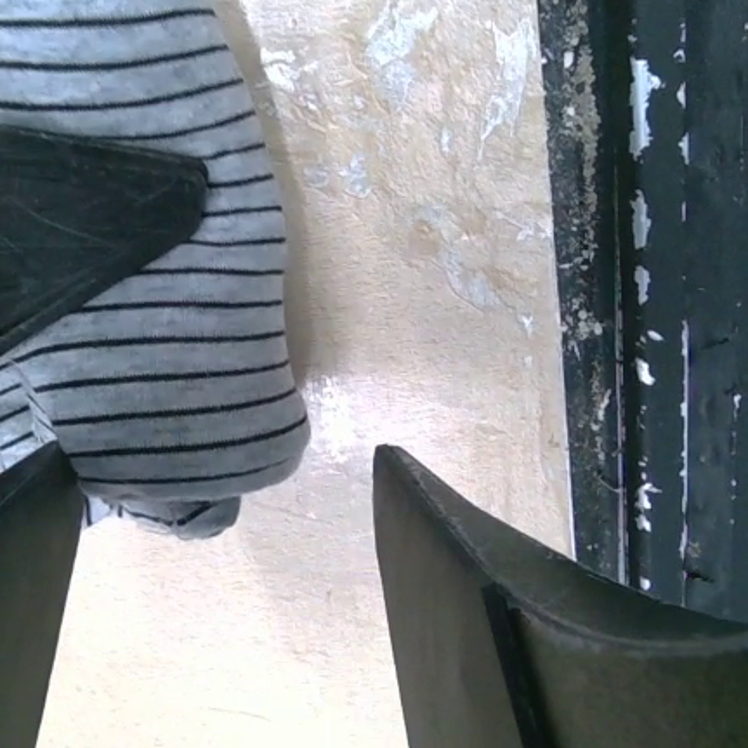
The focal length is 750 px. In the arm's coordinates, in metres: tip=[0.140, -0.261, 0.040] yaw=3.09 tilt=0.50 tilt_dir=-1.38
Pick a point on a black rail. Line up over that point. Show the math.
Black rail: at (736, 261)
Spot straight below the gripper: (227, 458)
Offset right in the picture ≈ 0.101 m
Offset up in the picture ≈ 0.036 m
Picture right, in the arm's axes = (cos(yaw), sin(yaw)) = (cos(3.09), sin(3.09)) = (-0.999, 0.052)
Picture up, in the arm's axes = (-sin(yaw), cos(yaw)) = (-0.052, -0.999)
Move = offset right × picture right + offset up × picture up = 0.101 × (-0.999, 0.052) + 0.036 × (-0.052, -0.999) = (-0.103, -0.031) m
New position = tip + move = (0.140, -0.261) + (-0.103, -0.031) = (0.037, -0.292) m
Distance to move = √((-0.103)² + (-0.031)²) = 0.108 m
Lined up before moving (within 0.02 m)? 0.108 ≥ 0.02, so no
